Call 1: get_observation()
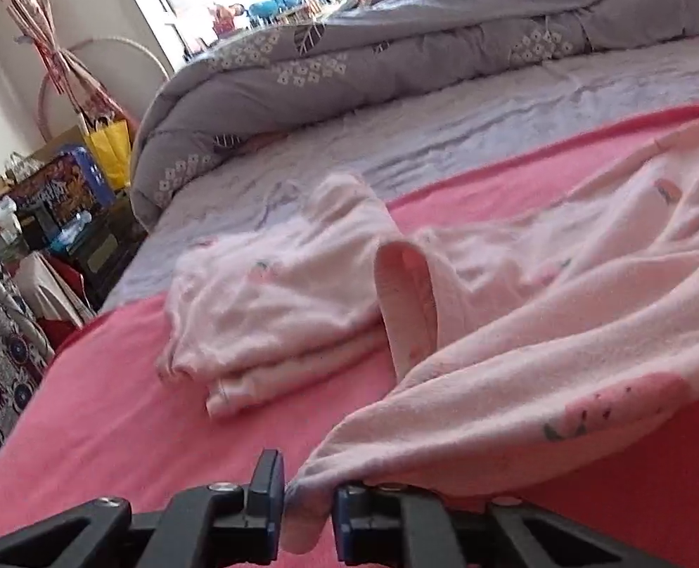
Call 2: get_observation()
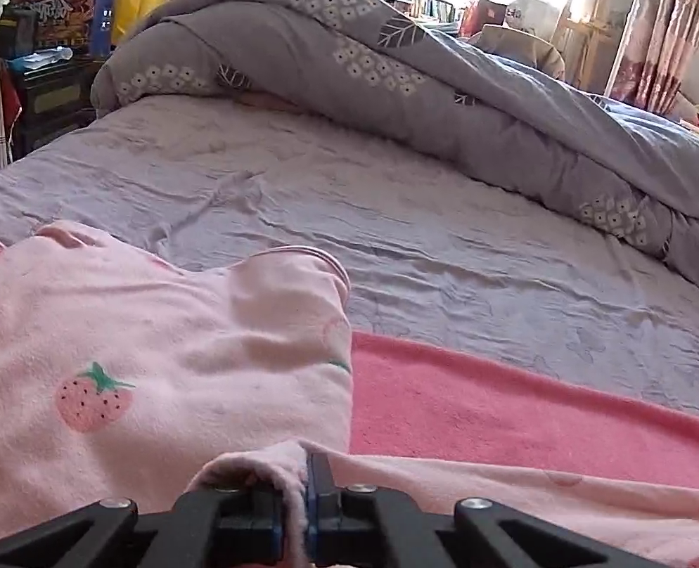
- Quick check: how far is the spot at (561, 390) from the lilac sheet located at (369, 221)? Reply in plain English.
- Just about 26.3 centimeters.
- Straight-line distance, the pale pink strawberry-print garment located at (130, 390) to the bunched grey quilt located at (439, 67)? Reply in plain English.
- Straight line: 72.1 centimeters.
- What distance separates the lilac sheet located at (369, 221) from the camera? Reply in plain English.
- Somewhere near 53.2 centimeters.
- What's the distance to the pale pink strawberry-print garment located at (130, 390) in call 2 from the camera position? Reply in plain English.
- The pale pink strawberry-print garment located at (130, 390) in call 2 sits about 19.0 centimeters away.
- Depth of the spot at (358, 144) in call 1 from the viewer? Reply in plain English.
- 80.4 centimeters, roughly.
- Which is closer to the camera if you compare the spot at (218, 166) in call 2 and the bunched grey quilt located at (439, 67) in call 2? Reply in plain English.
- The spot at (218, 166) in call 2 sits closer.
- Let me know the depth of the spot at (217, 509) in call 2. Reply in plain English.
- Estimated at 9.0 centimeters.
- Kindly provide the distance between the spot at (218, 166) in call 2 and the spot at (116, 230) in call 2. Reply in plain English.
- Best guess: 19.7 centimeters.
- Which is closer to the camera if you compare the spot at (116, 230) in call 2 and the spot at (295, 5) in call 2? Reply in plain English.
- The spot at (116, 230) in call 2 is nearer the lens.
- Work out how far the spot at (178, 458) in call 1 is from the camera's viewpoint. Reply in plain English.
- Around 28.7 centimeters.
